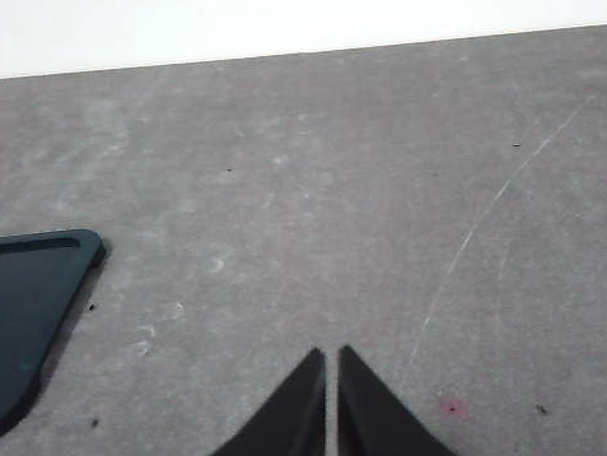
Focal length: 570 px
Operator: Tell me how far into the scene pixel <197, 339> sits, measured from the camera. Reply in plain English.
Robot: Looks like 0.299 m.
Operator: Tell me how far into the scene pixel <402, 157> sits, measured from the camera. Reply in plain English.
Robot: Looks like 0.441 m.
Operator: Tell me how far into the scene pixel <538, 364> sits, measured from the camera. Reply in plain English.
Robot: Looks like 0.259 m.
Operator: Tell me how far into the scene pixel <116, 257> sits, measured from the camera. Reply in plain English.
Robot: Looks like 0.369 m.
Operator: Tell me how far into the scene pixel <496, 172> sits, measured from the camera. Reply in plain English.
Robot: Looks like 0.405 m.
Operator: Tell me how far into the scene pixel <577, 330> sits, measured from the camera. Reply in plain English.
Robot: Looks like 0.274 m.
